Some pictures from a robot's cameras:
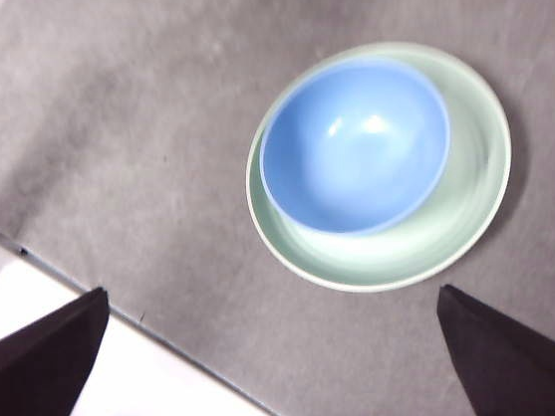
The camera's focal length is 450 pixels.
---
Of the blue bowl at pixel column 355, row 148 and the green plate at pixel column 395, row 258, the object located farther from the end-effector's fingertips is the blue bowl.
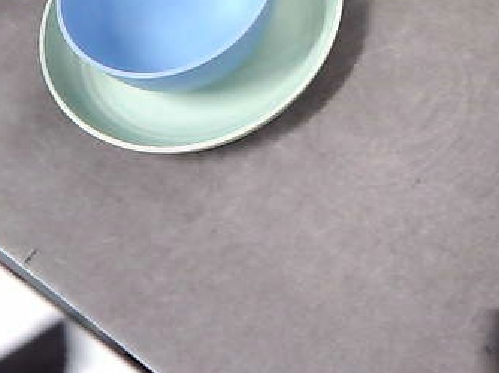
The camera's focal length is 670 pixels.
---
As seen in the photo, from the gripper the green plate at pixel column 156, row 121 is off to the left.
